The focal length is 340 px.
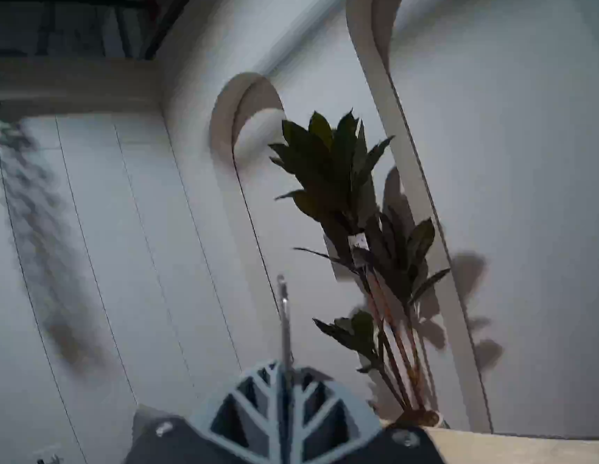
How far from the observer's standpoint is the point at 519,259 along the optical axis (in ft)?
4.138

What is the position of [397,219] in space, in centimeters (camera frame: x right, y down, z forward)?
(38.8, -5.2, 135.6)

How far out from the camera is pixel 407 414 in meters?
1.336

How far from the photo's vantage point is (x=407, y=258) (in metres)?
1.332

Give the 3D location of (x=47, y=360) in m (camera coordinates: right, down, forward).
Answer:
(-1.500, 0.739, 1.758)

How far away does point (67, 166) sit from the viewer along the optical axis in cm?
214.1

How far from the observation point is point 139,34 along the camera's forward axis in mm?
3407

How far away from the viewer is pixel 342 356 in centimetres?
199.8

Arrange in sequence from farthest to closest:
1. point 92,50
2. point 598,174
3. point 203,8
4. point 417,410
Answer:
point 92,50 → point 203,8 → point 417,410 → point 598,174

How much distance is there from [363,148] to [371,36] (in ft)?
1.839

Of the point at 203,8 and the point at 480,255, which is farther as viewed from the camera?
the point at 203,8

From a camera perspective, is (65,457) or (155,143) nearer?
(65,457)

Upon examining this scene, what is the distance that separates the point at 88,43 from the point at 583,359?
5.737 meters

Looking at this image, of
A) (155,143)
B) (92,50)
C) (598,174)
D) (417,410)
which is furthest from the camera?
(92,50)

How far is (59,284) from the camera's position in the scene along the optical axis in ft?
6.314

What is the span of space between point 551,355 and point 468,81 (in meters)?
1.116

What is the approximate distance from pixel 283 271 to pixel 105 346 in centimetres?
125.9

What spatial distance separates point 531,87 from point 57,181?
2586 millimetres

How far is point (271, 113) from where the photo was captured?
214.0 centimetres

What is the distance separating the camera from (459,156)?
1386 millimetres

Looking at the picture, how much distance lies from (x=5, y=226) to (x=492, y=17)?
2678 mm

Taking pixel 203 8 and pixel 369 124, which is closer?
pixel 369 124

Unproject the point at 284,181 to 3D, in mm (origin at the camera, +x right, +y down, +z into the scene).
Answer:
(-89, -318, 2150)
